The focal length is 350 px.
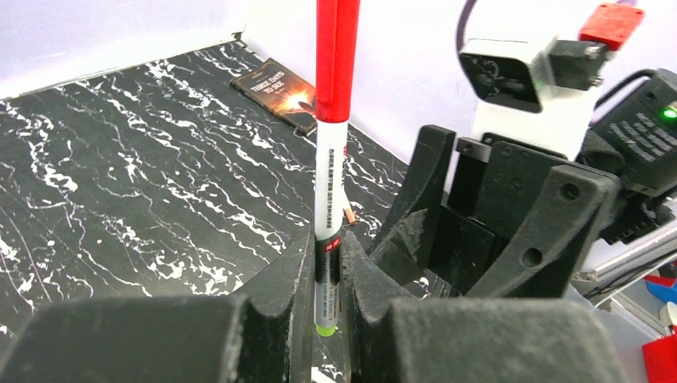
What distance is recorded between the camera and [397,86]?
2.524ft

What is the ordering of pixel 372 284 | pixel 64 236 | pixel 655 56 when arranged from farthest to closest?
1. pixel 655 56
2. pixel 64 236
3. pixel 372 284

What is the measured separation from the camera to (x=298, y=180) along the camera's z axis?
63.6 centimetres

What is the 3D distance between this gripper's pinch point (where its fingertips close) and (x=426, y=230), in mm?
88

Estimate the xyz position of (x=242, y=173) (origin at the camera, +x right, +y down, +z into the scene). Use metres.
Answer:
(-0.155, -0.037, 0.596)

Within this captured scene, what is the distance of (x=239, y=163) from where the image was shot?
1.991 feet

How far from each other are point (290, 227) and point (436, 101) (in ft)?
1.404

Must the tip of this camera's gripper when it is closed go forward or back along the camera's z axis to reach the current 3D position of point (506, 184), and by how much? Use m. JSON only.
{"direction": "forward", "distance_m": 0.037}

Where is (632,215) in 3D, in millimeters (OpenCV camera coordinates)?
(210, 14, 238)

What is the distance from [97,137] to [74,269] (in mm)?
228

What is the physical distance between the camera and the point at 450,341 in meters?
0.031

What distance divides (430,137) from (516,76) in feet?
0.179

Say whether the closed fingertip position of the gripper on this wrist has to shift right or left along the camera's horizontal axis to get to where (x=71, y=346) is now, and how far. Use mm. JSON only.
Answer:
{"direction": "left", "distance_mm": 22}

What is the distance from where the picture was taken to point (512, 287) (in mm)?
155

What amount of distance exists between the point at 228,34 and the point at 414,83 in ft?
1.607

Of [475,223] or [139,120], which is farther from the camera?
[139,120]

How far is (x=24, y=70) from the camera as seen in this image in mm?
534

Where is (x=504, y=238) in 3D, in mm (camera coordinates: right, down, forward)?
(96, 25, 192)

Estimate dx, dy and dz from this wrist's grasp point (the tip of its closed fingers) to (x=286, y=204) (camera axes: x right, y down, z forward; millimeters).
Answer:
(-76, -2, 440)

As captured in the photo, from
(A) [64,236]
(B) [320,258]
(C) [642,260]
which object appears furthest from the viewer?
(C) [642,260]

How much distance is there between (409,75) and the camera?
74.5cm

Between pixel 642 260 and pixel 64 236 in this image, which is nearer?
pixel 64 236

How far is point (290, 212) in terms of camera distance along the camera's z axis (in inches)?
22.82

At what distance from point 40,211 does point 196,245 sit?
7.56 inches

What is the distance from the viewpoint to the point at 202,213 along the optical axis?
51.4 centimetres

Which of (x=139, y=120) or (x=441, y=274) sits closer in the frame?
(x=441, y=274)

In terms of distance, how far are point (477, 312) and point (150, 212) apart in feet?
1.725
